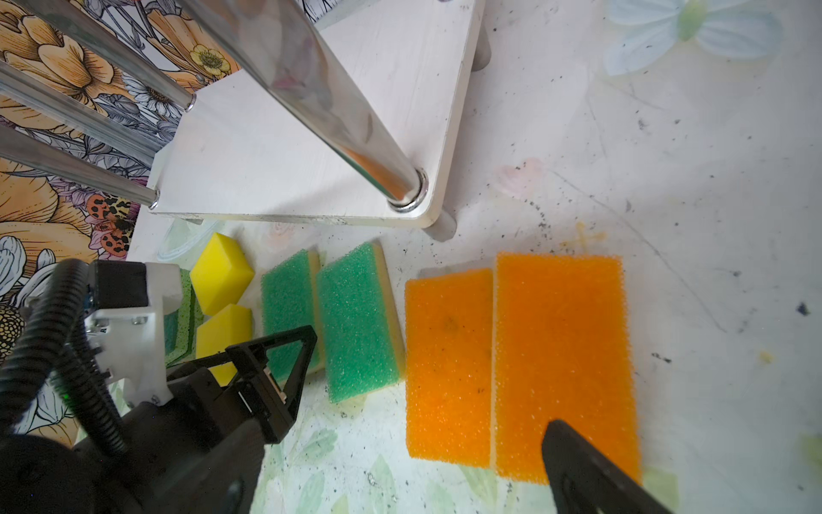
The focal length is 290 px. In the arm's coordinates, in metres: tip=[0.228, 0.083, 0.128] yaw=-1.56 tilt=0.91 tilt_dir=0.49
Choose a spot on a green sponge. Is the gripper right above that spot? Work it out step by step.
Green sponge: pixel (358, 311)
Spot straight below the gripper: (484, 404)
Gap right in the picture ≈ -0.104 m
Gap up in the picture ≈ 0.065 m
Picture right, in the arm's axes = (cos(yaw), sin(yaw)) = (cos(-1.56), sin(-1.56)) = (0.011, -1.000)
Picture up, in the arm's axes = (-sin(yaw), cos(yaw)) = (1.000, 0.011)
Move = gap right × picture right + gap up × picture up = -0.104 × (0.011, -1.000) + 0.065 × (1.000, 0.011) = (0.064, 0.105) m
Target = tip + move = (0.228, 0.083) + (0.064, 0.105) = (0.292, 0.188) m
Distance to move = √(0.064² + 0.105²) = 0.123 m
Lined up (within 0.02 m)? 0.123 ≥ 0.02, so no
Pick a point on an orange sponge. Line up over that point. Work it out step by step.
Orange sponge: pixel (561, 330)
Spot straight below the gripper: (484, 404)
Gap right in the picture ≈ 0.047 m
Gap up in the picture ≈ 0.038 m
Picture right, in the arm's axes = (cos(yaw), sin(yaw)) = (cos(-1.56), sin(-1.56)) = (0.011, -1.000)
Picture up, in the arm's axes = (-sin(yaw), cos(yaw)) = (1.000, 0.011)
Move = gap right × picture right + gap up × picture up = 0.047 × (0.011, -1.000) + 0.038 × (1.000, 0.011) = (0.039, -0.047) m
Target = tip + move = (0.228, 0.083) + (0.039, -0.047) = (0.267, 0.036) m
Distance to move = √(0.039² + (-0.047)²) = 0.061 m
Lined up before moving (within 0.02 m)? 0.061 ≥ 0.02, so no
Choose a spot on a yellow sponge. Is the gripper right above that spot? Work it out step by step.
Yellow sponge: pixel (221, 273)
Spot straight below the gripper: (484, 404)
Gap right in the picture ≈ -0.312 m
Gap up in the picture ≈ 0.127 m
Picture right, in the arm's axes = (cos(yaw), sin(yaw)) = (cos(-1.56), sin(-1.56)) = (0.011, -1.000)
Picture up, in the arm's axes = (-sin(yaw), cos(yaw)) = (1.000, 0.011)
Move = gap right × picture right + gap up × picture up = -0.312 × (0.011, -1.000) + 0.127 × (1.000, 0.011) = (0.124, 0.313) m
Target = tip + move = (0.228, 0.083) + (0.124, 0.313) = (0.352, 0.396) m
Distance to move = √(0.124² + 0.313²) = 0.337 m
Lined up (within 0.02 m)? 0.337 ≥ 0.02, so no
